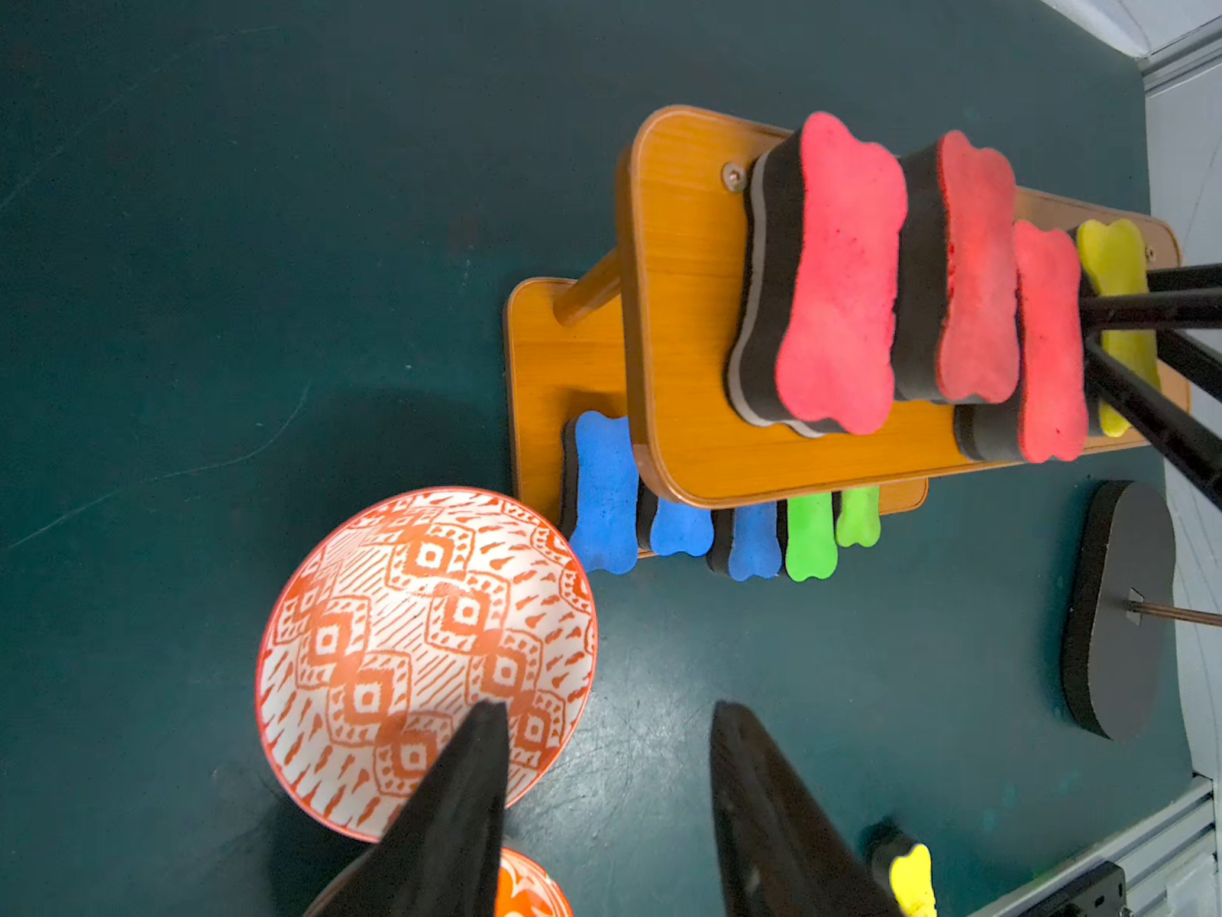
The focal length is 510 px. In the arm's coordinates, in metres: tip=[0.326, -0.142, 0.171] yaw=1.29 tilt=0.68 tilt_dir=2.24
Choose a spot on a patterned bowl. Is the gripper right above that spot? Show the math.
Patterned bowl: pixel (433, 613)
Going straight down, the gripper lands at: (473, 589)
Offset right in the picture ≈ -0.016 m
Offset up in the picture ≈ -0.009 m
Picture right, in the arm's axes = (cos(yaw), sin(yaw)) = (cos(1.29), sin(1.29)) = (0.277, 0.961)
Picture up, in the arm's axes = (-sin(yaw), cos(yaw)) = (-0.961, 0.277)
Move = offset right * picture right + offset up * picture up = -0.016 * (0.277, 0.961) + (-0.009) * (-0.961, 0.277) = (0.004, -0.018) m
New position = tip + move = (0.326, -0.142) + (0.004, -0.018) = (0.330, -0.160) m
Distance to move = sqrt(0.004^2 + (-0.018)^2) = 0.018 m
Lined up (within 0.02 m)? 0.018 < 0.02, so yes
